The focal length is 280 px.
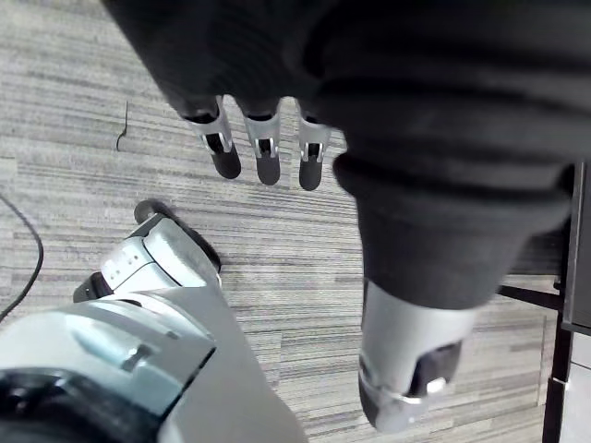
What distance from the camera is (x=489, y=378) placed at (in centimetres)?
79.6

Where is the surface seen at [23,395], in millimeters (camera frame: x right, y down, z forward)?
(-92, 55, 91)

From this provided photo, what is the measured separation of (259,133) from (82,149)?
466mm

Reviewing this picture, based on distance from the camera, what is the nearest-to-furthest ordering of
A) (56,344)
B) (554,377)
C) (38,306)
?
(56,344) < (38,306) < (554,377)

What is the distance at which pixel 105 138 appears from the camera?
465 millimetres

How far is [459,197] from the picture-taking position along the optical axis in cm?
4.6

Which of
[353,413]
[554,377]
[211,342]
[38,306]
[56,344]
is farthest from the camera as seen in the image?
[554,377]

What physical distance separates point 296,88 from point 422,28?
3.5 cm

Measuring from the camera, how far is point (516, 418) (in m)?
0.833

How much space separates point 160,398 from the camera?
103 mm

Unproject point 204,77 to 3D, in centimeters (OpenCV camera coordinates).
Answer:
(-2.5, -3.9, 7.1)

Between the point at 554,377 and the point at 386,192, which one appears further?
the point at 554,377

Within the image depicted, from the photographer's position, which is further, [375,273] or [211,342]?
[211,342]

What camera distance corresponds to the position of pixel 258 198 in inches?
21.76

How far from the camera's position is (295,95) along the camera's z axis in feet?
0.212

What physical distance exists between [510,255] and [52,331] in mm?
156

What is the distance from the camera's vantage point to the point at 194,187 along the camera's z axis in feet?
1.680

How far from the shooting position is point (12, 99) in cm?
42.5

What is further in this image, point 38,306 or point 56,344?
point 38,306

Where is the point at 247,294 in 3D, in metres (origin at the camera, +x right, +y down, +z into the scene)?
(-0.110, 0.130, 0.557)

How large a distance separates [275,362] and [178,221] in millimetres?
347

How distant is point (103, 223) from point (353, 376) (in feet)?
1.975

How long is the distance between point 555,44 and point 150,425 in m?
0.135
